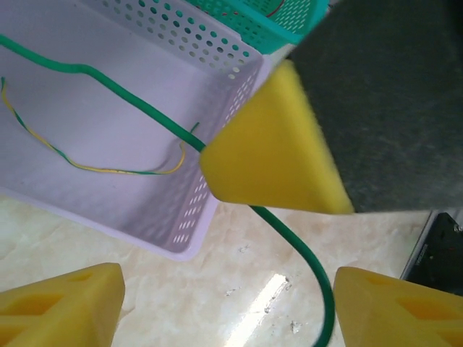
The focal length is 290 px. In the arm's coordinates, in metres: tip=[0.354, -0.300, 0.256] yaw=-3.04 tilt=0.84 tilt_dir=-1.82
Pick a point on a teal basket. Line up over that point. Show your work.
Teal basket: at (268, 24)
Spot straight below the gripper: (148, 271)
Offset right in the image ~ 0.091 m
Offset up in the image ~ 0.260 m
Image right, in the arm's axes = (cos(yaw), sin(yaw)) = (cos(-3.04), sin(-3.04)) = (-0.995, -0.101)
Image up, in the arm's axes = (-sin(yaw), cos(yaw)) = (0.101, -0.995)
Move = offset right * image right + offset up * image up = 0.091 * (-0.995, -0.101) + 0.260 * (0.101, -0.995) = (-0.064, -0.268) m
Goal = tip + move = (0.354, -0.300) + (-0.064, -0.268) = (0.290, -0.568) m
Distance to move = sqrt((-0.064)**2 + (-0.268)**2) = 0.276 m
Lined up before moving (within 0.02 m)? 0.276 >= 0.02, so no
